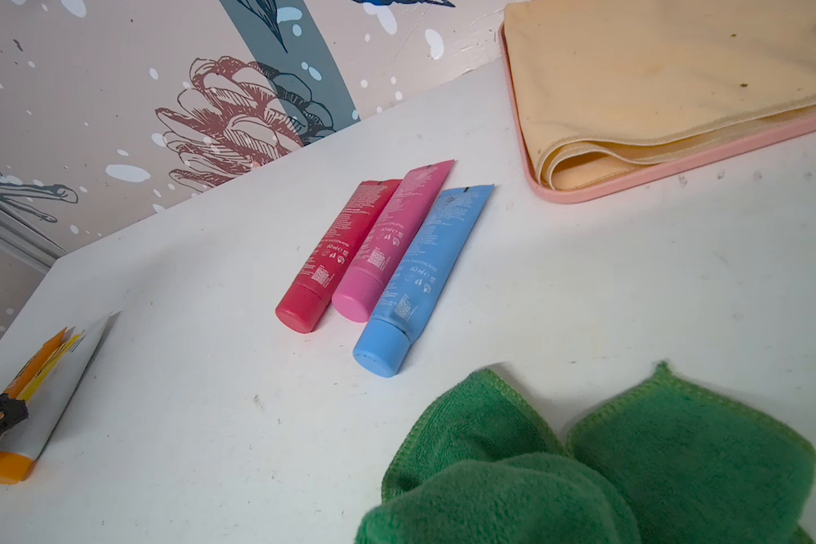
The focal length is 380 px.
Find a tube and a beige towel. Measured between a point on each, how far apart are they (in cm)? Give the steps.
Tube: pixel (410, 298), depth ≈ 22.5 cm
Beige towel: pixel (650, 75), depth ≈ 25.1 cm
Offset across the image ≈ 21.2 cm
Depth offset = 25.1 - 22.5 = 2.6 cm
Straight-line distance = √(offset across the image² + depth offset²) = √(21.2² + 2.6²) = 21.4 cm
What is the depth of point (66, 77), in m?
0.446
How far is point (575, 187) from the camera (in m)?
0.232
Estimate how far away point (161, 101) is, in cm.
46.4
